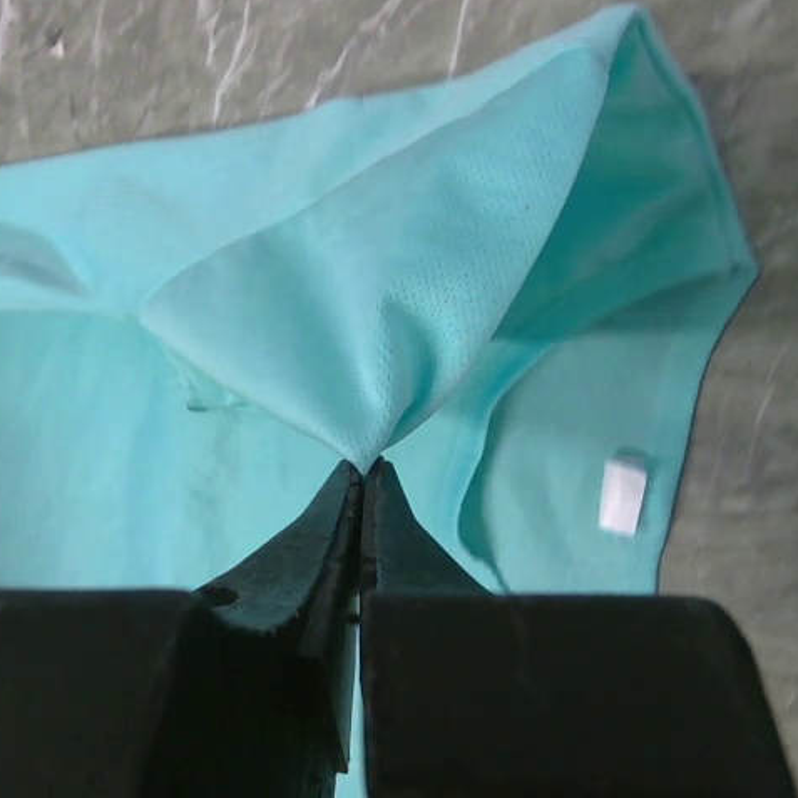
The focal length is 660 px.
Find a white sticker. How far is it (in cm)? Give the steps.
Pixel: (623, 475)
Opposite edges: (618, 533), (627, 458)
Size in pixels = √((627 − 618)² + (533 − 458)²) = 76 px
Physical size ≈ 2.9 cm
Distance from the camera = focal length × physical size / size in pixels = 660 × 2.9 / 76 = 25.2 cm
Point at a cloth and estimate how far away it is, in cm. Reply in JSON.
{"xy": [117, 353], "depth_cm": 34.5}
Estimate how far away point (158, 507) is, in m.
0.35
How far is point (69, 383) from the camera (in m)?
0.37
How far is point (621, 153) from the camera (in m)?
0.22
